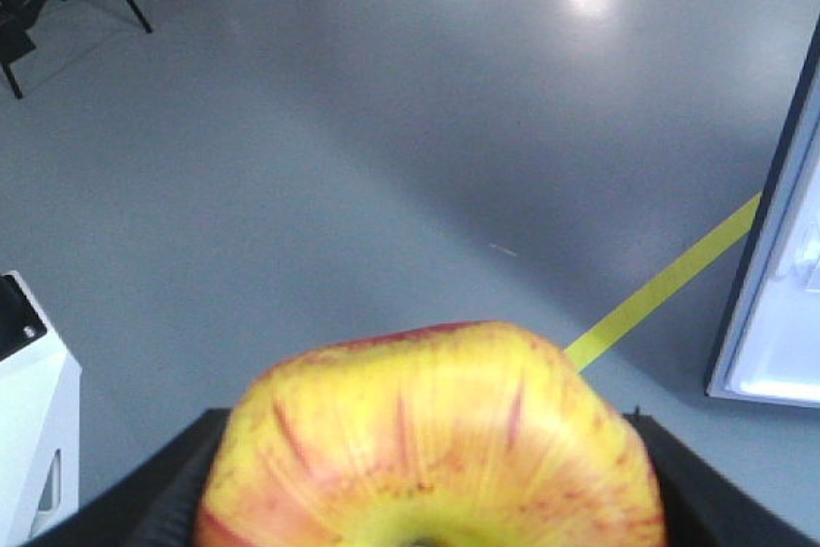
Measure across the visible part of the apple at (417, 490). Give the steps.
Real size ≈ 5.6 cm
Edges: (205, 490), (657, 490)
Size in pixels = 657 - 205 = 452 px
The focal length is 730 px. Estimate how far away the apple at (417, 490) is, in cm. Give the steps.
Depth = focal length · real size / size in pixels = 730 · 5.6 / 452 = 9.0 cm
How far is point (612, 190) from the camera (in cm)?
171.2
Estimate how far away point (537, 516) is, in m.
0.088
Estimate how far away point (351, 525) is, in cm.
8.7
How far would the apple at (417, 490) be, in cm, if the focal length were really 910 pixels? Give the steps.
Depth = focal length · real size / size in pixels = 910 · 5.6 / 452 = 11.3 cm
